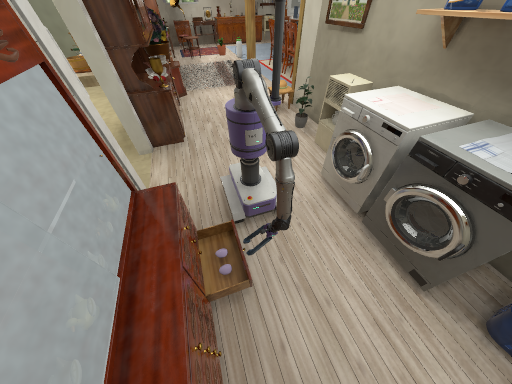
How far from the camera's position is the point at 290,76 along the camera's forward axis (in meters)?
4.571

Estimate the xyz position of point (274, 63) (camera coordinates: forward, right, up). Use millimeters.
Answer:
(1122, 112, 777)

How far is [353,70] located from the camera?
6.772ft

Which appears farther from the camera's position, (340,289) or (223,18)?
(223,18)

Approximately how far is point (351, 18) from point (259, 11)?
28.047 feet

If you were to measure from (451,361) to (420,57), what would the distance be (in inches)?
80.75

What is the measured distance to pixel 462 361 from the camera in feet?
3.336

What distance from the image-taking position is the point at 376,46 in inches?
69.39

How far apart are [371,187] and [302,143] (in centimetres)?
128.3

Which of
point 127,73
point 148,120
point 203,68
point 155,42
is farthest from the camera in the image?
point 203,68

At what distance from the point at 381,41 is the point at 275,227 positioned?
2.009 metres

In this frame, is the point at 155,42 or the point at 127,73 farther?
the point at 155,42

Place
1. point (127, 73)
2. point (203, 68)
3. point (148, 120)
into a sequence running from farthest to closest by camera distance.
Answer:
point (203, 68) → point (148, 120) → point (127, 73)

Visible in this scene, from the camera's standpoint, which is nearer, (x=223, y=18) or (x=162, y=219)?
(x=162, y=219)

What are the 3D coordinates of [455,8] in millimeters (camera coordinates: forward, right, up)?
(1106, 1189, 1094)

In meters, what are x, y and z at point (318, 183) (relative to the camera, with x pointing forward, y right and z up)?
(1.998, 0.673, 0.092)

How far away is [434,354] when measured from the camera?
1038 millimetres

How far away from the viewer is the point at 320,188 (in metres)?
1.946

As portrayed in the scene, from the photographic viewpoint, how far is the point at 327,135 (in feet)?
7.436

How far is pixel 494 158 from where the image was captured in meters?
0.878

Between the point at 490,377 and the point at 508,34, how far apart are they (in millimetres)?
1879

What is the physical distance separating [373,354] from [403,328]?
0.852ft

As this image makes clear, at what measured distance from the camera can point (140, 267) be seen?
731 millimetres
